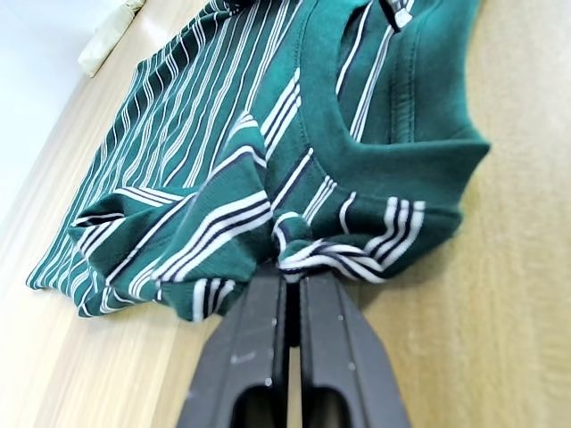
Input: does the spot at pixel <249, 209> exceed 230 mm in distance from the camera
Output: no
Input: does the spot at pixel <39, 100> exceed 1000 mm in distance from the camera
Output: no
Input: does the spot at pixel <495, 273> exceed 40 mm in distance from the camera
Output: yes
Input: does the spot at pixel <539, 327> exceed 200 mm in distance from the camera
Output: no
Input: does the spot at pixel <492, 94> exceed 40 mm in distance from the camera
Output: yes
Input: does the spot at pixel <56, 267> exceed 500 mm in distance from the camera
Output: no
